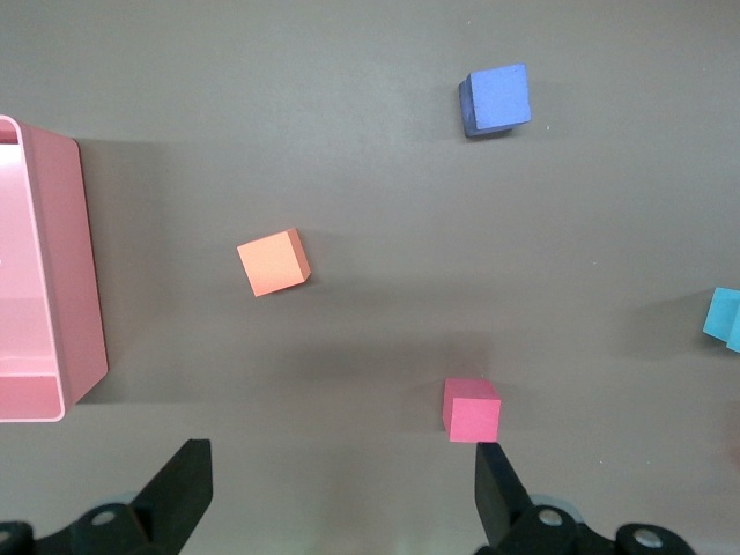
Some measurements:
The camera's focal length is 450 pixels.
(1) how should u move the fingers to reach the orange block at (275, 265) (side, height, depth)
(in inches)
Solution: Left 3.9 inches / up 2.0 inches / forward 13.4 inches
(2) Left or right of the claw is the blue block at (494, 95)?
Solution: Right
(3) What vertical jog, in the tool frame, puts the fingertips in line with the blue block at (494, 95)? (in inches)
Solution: Up 9.1 inches
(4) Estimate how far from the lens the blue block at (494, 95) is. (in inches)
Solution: 18.4 inches
